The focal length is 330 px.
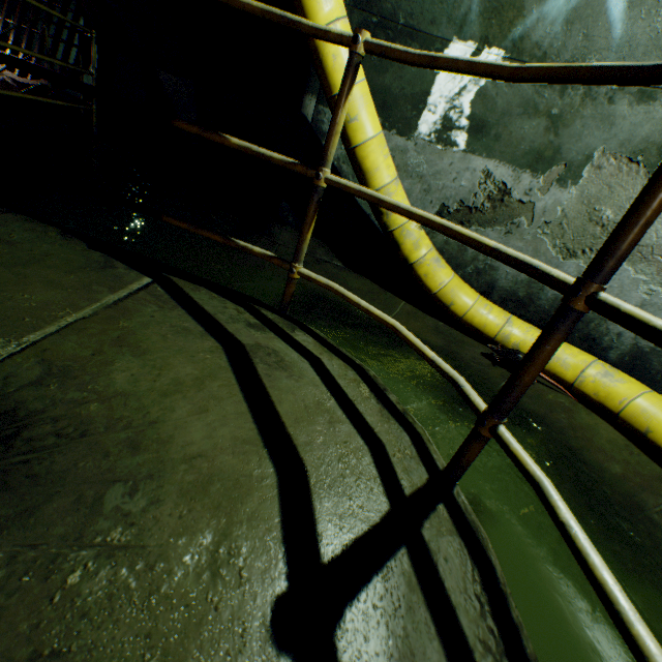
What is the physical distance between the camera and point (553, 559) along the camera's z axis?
7.26 feet

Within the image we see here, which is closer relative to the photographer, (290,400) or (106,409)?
(106,409)

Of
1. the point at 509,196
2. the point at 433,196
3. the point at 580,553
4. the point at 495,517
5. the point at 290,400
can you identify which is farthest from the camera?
the point at 433,196

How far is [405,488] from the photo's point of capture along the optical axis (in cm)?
105

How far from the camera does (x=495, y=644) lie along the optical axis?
2.46 feet

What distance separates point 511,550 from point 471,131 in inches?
165

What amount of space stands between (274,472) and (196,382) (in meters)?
0.44

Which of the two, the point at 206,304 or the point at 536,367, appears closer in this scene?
the point at 536,367

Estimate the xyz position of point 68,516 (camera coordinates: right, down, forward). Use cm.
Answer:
(-56, 39, 70)

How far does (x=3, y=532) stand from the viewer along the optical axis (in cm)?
65

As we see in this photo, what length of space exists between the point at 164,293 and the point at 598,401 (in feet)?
12.9

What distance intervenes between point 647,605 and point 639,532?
0.63m

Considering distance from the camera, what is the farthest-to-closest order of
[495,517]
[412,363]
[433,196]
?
[433,196] > [412,363] > [495,517]

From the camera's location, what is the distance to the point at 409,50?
1232mm

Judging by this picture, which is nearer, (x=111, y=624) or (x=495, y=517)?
(x=111, y=624)

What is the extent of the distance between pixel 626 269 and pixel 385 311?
2550mm

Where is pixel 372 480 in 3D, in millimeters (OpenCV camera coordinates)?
(131, 469, 1038)

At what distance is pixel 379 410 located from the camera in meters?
1.35

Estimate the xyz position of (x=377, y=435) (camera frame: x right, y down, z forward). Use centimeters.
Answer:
(17, 39, 122)

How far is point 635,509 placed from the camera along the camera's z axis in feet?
8.59

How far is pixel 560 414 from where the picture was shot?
3.41m

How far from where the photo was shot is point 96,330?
1.23 meters

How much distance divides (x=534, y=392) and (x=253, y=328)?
11.1 feet
